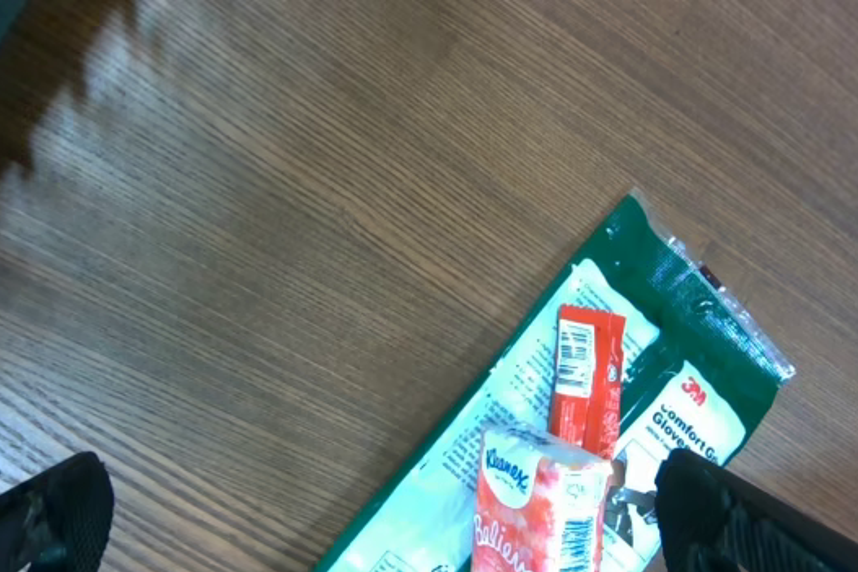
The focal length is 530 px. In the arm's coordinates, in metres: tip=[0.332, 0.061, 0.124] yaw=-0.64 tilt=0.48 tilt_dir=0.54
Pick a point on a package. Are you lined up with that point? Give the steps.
Package: pixel (542, 479)
Where the gripper would land: (323, 368)
Error right in the image ~ 0.074 m
Error up in the image ~ -0.032 m
Image right, in the arm's axes = (cos(yaw), sin(yaw)) = (cos(-0.64), sin(-0.64)) = (0.802, -0.597)
Image up, in the arm's axes = (-sin(yaw), cos(yaw)) = (0.597, 0.802)
Move = error right * image right + error up * image up = 0.074 * (0.802, -0.597) + (-0.032) * (0.597, 0.802) = (0.040, -0.070) m
Goal = tip + move = (0.332, 0.061) + (0.040, -0.070) = (0.372, -0.009) m
Length of the move = sqrt(0.040**2 + (-0.070)**2) = 0.081 m
Lined up (within 0.02 m)? 0.081 >= 0.02, so no
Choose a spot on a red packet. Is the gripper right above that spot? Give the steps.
Red packet: pixel (586, 388)
Where the gripper would land: (323, 368)
Error right in the image ~ 0.112 m
Error up in the image ~ -0.008 m
Image right, in the arm's axes = (cos(yaw), sin(yaw)) = (cos(-0.64), sin(-0.64)) = (0.802, -0.597)
Image up, in the arm's axes = (-sin(yaw), cos(yaw)) = (0.597, 0.802)
Move = error right * image right + error up * image up = 0.112 * (0.802, -0.597) + (-0.008) * (0.597, 0.802) = (0.085, -0.073) m
Goal = tip + move = (0.332, 0.061) + (0.085, -0.073) = (0.417, -0.012) m
Length of the move = sqrt(0.085**2 + (-0.073)**2) = 0.112 m
Lined up (within 0.02 m)? 0.112 >= 0.02, so no
